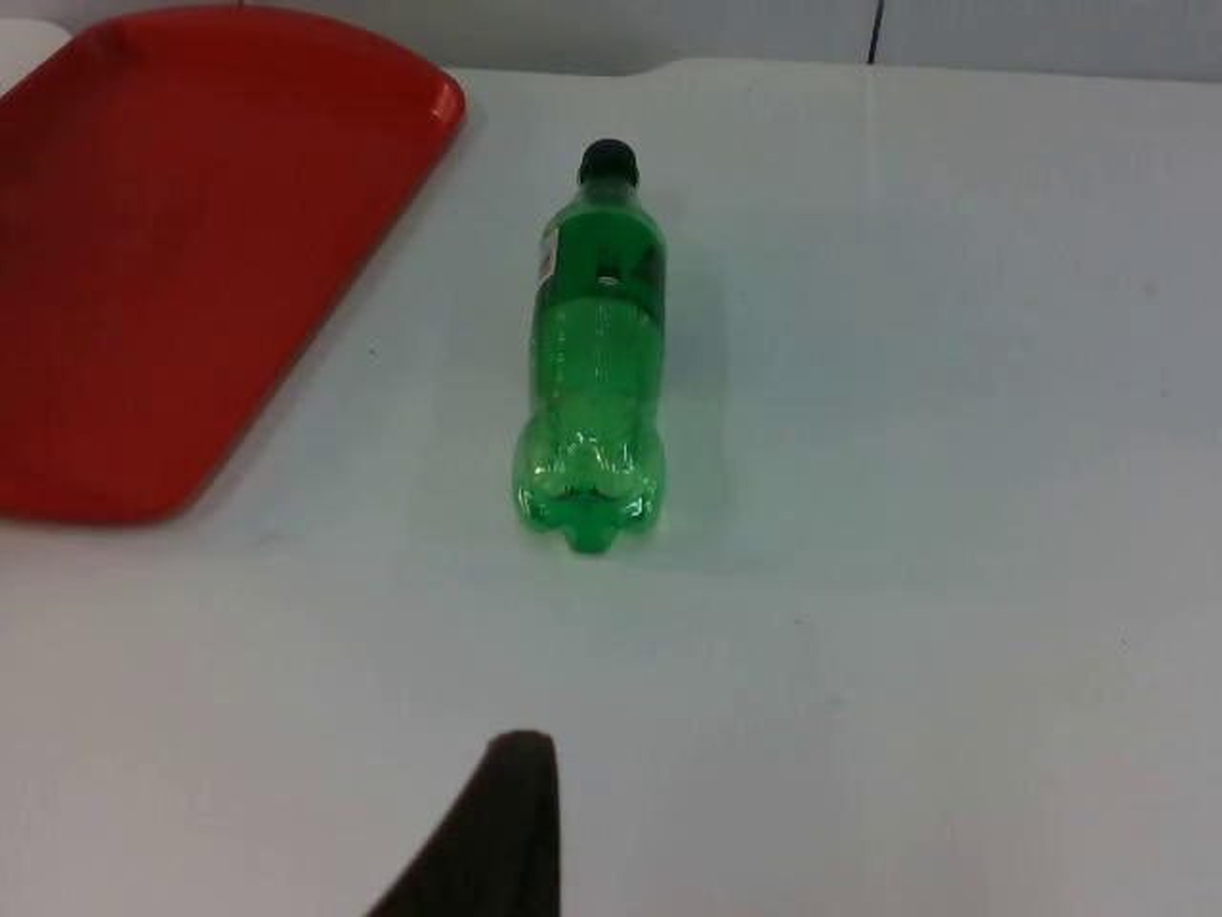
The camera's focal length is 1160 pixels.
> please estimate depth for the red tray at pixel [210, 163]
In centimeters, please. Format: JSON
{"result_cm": 65.5}
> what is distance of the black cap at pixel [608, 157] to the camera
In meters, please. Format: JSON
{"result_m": 0.595}
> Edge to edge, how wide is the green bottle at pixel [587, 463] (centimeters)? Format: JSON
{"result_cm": 5.6}
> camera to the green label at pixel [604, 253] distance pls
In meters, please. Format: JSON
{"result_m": 0.515}
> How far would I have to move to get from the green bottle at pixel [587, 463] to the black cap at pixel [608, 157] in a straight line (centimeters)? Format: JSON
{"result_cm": 21.6}
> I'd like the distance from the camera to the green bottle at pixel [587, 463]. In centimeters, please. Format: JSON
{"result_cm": 44.9}
